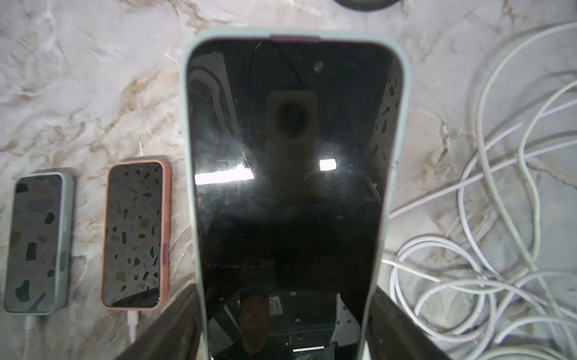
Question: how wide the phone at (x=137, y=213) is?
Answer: 7.6 centimetres

